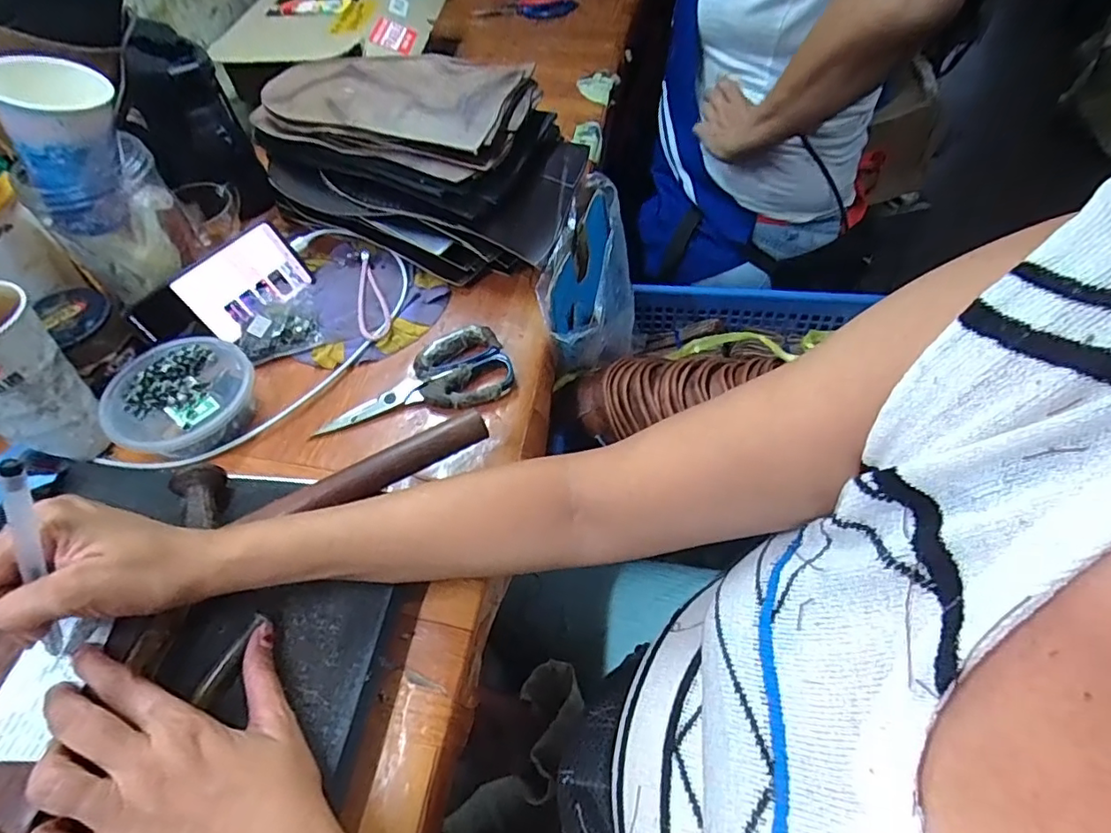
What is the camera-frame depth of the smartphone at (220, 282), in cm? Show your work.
Opposite edges: (153, 342), (291, 246)
Real span across the view: about 16.0 cm
Span in pixels = sqrt((291 - 153)^2 + (342 - 246)^2) = 168 px
Focal length: about 570 px
Distance = focal length * real span / span in pixels = 570 * 16.0 / 168 = 54.3 cm
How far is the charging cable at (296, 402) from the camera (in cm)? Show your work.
Opposite edges: (345, 229), (129, 468)
Real span across the view: about 30.7 cm
Span in pixels = sqrt((345 - 129)^2 + (468 - 229)^2) = 322 px
Distance = focal length * real span / span in pixels = 570 * 30.7 / 322 = 54.3 cm
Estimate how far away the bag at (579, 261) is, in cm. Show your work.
Opposite edges: (589, 175), (614, 359)
Real span across the view: about 19.2 cm
Span in pixels = sqrt((614 - 589)^2 + (359 - 175)^2) = 186 px
Distance = focal length * real span / span in pixels = 570 * 19.2 / 186 = 58.8 cm
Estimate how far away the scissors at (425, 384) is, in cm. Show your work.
Opposite edges: (313, 434), (514, 385)
Real span across the view: about 18.3 cm
Span in pixels = sqrt((514 - 313)^2 + (434 - 385)^2) = 207 px
Distance = focal length * real span / span in pixels = 570 * 18.3 / 207 = 50.4 cm
